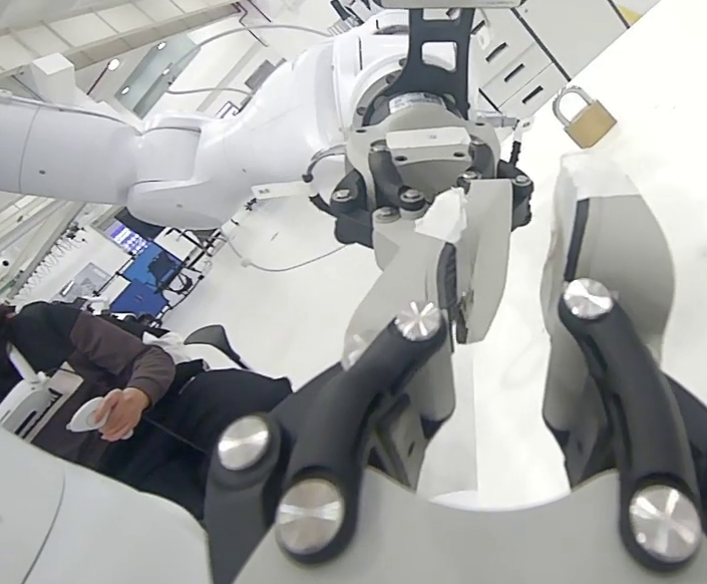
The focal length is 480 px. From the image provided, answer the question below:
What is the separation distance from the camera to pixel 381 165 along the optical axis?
0.203 metres

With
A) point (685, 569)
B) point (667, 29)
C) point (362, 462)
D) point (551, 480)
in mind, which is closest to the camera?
point (685, 569)

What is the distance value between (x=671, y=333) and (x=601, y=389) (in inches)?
8.21

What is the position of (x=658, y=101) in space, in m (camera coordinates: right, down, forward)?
(0.262, -0.160, 0.352)

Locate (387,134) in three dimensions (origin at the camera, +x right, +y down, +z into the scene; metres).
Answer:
(0.017, -0.074, 0.223)

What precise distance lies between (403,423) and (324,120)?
29.8 cm

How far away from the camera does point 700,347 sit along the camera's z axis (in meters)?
0.217

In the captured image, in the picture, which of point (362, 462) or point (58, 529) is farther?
point (58, 529)

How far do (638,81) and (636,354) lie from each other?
0.453m

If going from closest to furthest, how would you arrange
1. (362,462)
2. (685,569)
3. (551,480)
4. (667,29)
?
1. (685,569)
2. (362,462)
3. (551,480)
4. (667,29)

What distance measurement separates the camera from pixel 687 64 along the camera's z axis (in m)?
0.344

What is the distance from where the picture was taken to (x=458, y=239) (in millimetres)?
102

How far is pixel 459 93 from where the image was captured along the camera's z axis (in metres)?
0.244

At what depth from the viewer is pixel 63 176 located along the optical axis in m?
0.477

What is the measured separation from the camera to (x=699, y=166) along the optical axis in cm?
27.4

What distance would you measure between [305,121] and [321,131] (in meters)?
0.016

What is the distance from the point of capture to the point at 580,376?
0.257ft

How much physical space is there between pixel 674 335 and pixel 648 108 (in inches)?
9.32

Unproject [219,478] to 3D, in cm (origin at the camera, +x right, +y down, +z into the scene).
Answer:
(-1.7, 2.5, 7.7)

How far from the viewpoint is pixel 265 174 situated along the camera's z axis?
1.369 ft

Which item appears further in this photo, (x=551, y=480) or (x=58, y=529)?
(x=58, y=529)

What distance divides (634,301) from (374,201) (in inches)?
5.78

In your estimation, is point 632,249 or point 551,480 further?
point 551,480
